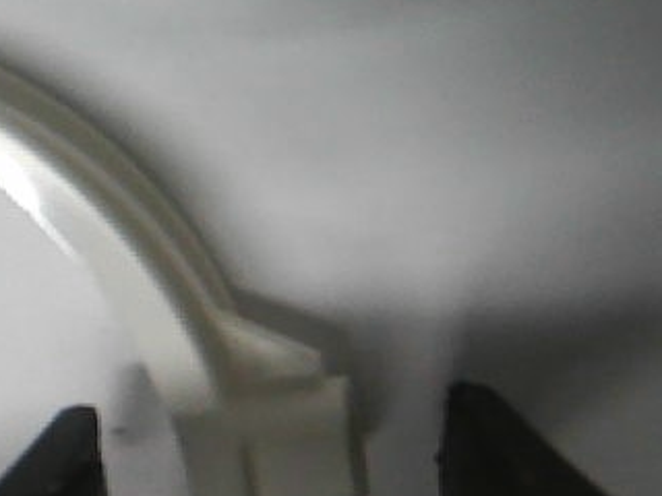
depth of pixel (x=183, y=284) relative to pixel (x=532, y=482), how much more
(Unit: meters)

Taking pixel (x=532, y=482) as the reference, pixel (x=183, y=284) is farther away by 0.032 m.

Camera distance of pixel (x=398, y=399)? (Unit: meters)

The camera's distance to pixel (x=398, y=399) comes out to 0.135 m.

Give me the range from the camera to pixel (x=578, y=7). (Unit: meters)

Pixel (x=578, y=7) has a depth from the camera of 0.121 m.

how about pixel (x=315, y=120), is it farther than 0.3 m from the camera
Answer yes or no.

No

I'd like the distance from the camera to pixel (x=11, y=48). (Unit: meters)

The distance from the camera to pixel (x=11, y=48) is 0.131 m.

